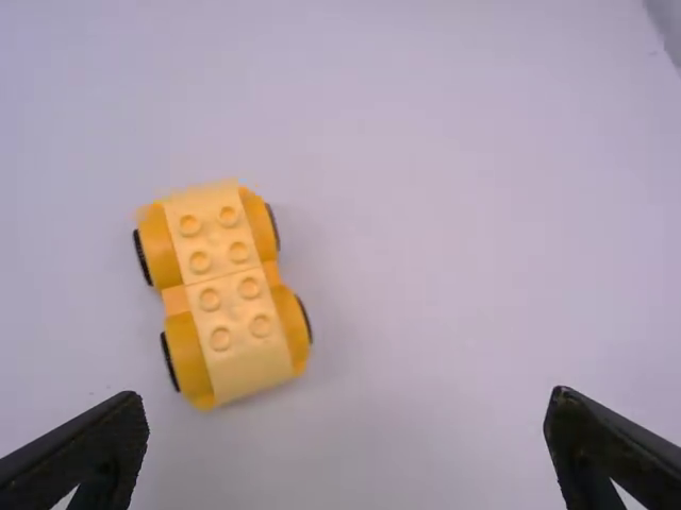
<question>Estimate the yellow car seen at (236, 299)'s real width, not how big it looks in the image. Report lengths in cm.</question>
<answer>5.0 cm</answer>
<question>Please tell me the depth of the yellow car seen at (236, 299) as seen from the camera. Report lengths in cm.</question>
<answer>16.6 cm</answer>
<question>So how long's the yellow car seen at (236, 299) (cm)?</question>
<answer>9.0 cm</answer>
